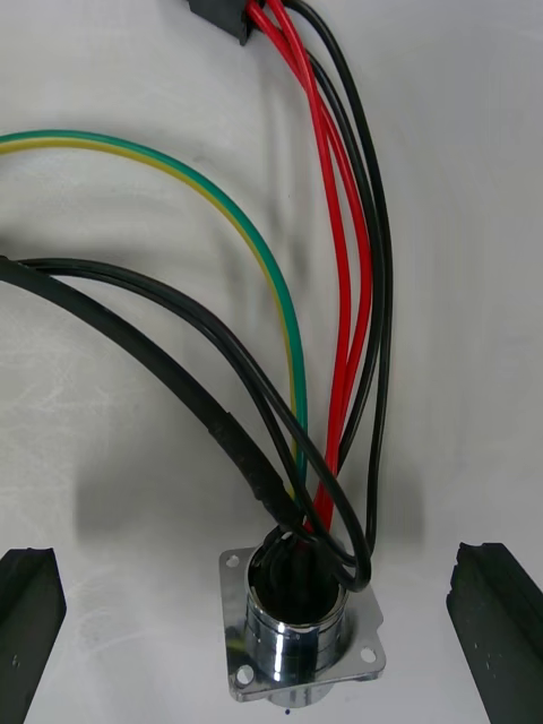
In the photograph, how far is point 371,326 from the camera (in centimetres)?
10.2

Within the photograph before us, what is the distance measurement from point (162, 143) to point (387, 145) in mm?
49

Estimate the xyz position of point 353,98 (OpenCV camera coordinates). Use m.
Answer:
(0.018, -0.056, 0.095)

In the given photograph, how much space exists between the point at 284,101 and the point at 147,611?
0.405 feet

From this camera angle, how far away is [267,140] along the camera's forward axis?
3.77 inches

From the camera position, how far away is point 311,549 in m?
0.088

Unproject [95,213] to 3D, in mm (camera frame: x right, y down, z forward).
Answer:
(-38, -33, 98)

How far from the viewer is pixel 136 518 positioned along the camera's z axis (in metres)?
0.106

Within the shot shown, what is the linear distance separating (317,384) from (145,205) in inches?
2.21

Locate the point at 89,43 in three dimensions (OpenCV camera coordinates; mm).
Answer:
(-37, -67, 92)

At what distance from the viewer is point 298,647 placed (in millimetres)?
82

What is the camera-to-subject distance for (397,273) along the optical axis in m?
0.100

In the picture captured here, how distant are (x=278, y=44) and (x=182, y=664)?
14.5cm

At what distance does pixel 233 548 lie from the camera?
4.23 inches

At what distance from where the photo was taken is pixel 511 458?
105 mm

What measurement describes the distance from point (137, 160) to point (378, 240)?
55mm

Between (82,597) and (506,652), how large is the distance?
0.094 metres

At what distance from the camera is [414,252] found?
9.9cm
